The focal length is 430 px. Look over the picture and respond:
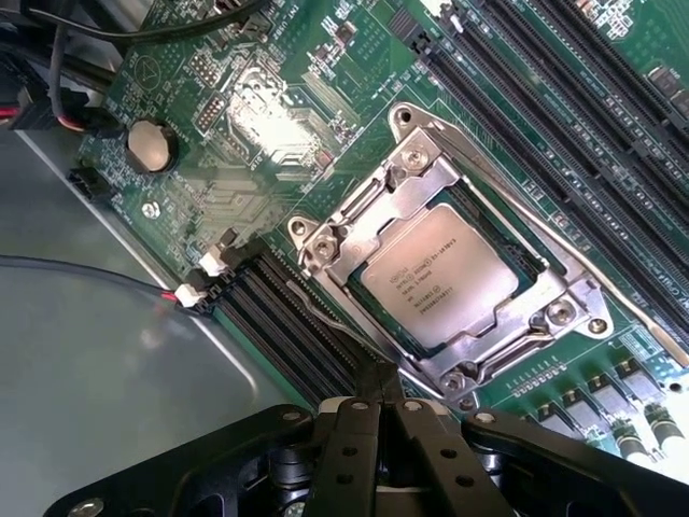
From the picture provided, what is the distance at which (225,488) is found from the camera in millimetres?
88

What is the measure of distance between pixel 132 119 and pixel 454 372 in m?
0.164

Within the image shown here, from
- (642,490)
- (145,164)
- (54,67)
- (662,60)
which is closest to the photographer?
(642,490)

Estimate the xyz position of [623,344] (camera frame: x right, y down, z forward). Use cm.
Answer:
(9.4, 2.7, 14.0)

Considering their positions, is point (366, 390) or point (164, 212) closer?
point (366, 390)

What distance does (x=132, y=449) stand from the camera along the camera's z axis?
0.137m

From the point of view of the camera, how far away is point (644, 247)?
127 millimetres

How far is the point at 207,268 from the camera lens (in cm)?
16.2

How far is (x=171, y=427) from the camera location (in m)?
0.150

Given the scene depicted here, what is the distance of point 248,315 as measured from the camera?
181mm

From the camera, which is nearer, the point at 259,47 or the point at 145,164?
the point at 259,47

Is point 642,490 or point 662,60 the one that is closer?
point 642,490

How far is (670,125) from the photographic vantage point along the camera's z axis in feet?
0.381

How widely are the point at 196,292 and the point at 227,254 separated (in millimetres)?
26

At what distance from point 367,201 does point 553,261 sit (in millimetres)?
64

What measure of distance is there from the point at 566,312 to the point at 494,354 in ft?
0.092

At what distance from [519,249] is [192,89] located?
0.133m

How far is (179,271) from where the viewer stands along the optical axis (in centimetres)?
19.2

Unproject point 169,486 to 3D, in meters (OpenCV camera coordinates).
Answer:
(-0.032, 0.041, 0.077)

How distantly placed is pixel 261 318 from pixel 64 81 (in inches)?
5.53

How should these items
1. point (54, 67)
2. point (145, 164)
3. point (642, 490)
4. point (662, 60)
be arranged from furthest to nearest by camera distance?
1. point (145, 164)
2. point (54, 67)
3. point (662, 60)
4. point (642, 490)

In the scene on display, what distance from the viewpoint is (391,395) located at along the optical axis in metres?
0.127

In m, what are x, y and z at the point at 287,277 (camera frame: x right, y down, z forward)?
(-0.022, 0.006, 0.171)
